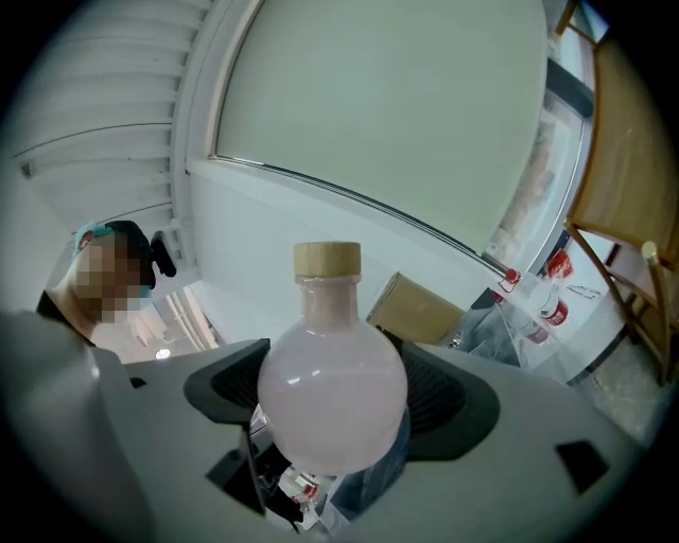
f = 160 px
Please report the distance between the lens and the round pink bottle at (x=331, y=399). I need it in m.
0.057

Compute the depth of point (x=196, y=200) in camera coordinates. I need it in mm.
1058

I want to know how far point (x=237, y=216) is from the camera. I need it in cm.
77.7

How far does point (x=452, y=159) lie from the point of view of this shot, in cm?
41.5

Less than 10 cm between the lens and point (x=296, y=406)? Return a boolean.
true

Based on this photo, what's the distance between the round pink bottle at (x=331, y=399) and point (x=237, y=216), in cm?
97.3

